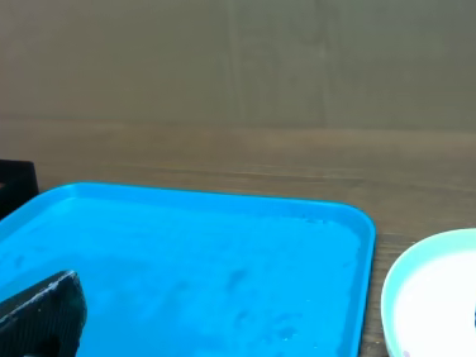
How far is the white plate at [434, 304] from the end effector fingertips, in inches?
10.1
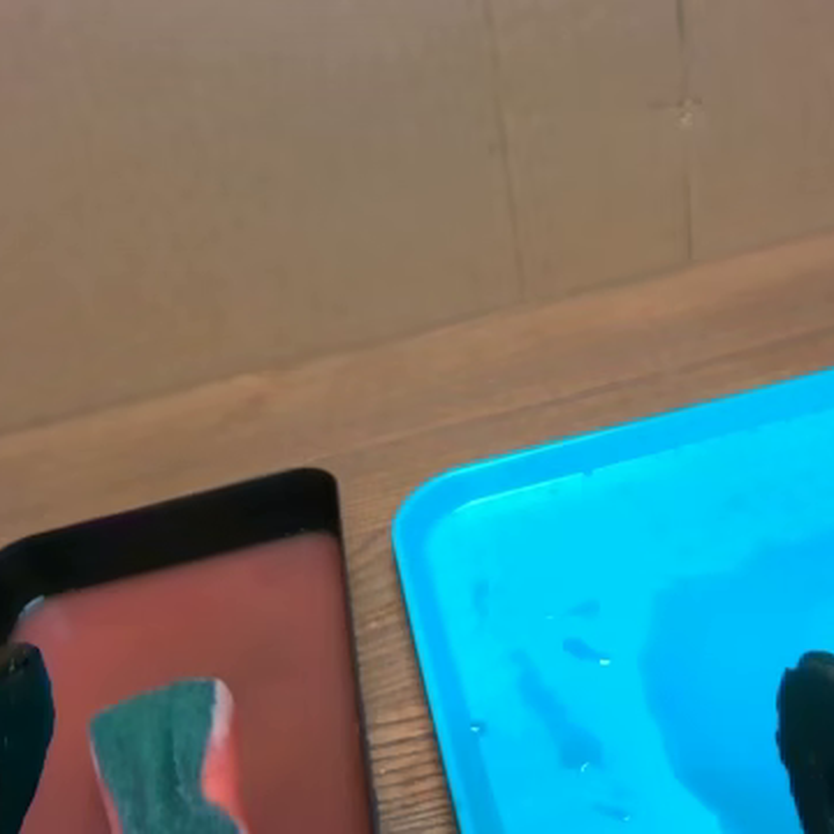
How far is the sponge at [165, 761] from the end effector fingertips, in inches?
8.4
